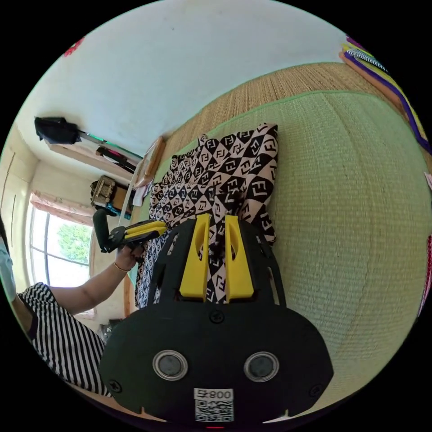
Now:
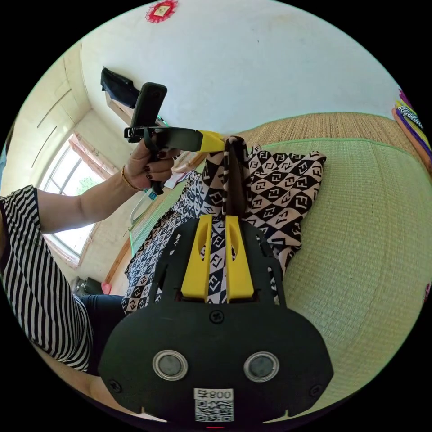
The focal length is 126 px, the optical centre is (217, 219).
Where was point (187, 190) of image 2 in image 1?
[153, 204]
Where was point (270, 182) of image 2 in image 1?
[226, 173]
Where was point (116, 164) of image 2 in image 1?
[81, 201]
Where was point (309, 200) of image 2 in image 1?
[268, 183]
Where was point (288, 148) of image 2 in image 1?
[234, 126]
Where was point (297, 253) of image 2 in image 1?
[274, 244]
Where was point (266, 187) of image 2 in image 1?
[222, 180]
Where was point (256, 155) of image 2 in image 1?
[204, 146]
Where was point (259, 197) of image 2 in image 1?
[219, 194]
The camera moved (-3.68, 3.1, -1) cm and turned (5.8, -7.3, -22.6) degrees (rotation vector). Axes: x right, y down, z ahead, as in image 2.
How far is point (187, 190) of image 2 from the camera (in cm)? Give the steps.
Match in image 1: (153, 204)
Lens distortion: too large to triangulate
Estimated depth ≈ 45.6 cm
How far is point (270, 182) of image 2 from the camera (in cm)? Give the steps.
Match in image 1: (226, 173)
Lens distortion: too large to triangulate
Estimated depth ≈ 23.7 cm
